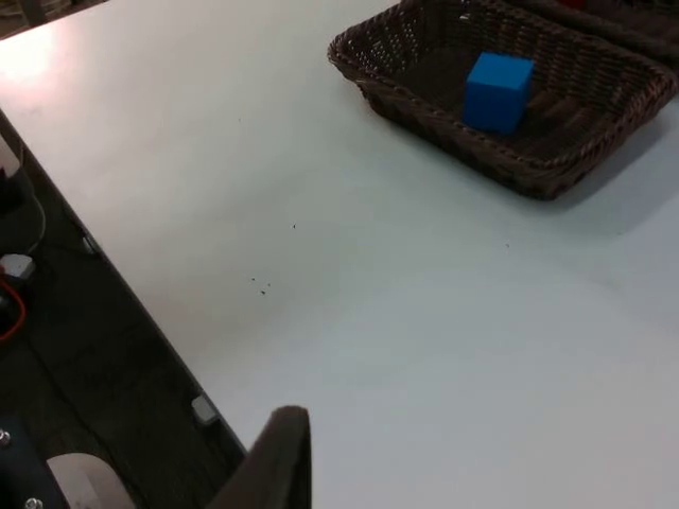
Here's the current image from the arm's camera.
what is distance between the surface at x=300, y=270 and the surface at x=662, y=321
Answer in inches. 10.9in
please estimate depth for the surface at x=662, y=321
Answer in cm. 47.5cm
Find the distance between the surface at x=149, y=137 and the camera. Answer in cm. 67.4cm
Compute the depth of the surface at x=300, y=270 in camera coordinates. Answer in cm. 53.5cm
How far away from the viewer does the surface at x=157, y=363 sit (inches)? 55.3in
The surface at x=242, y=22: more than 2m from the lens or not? nope
